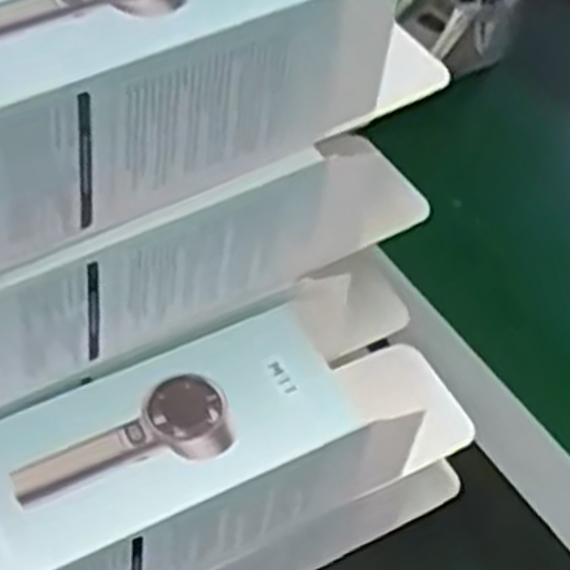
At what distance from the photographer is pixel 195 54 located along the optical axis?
0.285m

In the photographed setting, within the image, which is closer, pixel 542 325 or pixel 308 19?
pixel 308 19

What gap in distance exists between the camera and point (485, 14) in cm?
65.1

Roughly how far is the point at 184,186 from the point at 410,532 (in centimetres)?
21.7

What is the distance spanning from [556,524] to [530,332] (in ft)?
0.591

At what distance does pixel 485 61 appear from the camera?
2.225ft

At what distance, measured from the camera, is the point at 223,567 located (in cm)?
37.4

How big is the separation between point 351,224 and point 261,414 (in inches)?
3.46

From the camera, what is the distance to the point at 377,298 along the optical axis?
432mm

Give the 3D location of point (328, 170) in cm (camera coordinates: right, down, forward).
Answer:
(1.5, -4.0, 35.6)

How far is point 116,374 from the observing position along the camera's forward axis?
0.344 metres

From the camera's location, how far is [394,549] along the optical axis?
1.465 ft

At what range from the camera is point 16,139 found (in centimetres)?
25.5

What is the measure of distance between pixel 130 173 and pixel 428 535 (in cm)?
23.9

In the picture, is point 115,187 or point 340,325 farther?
point 340,325

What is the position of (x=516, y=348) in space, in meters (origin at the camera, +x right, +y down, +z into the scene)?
(0.138, 0.038, 0.598)

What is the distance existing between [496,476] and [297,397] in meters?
0.153

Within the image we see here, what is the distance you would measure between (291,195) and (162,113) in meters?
0.069

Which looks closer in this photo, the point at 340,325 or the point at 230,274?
the point at 230,274

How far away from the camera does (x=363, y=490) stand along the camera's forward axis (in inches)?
15.35

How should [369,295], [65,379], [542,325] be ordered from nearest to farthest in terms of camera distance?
1. [65,379]
2. [369,295]
3. [542,325]

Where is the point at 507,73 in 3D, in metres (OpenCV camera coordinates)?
(0.148, -0.141, 0.690)

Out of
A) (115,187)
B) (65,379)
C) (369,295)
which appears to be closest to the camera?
(115,187)
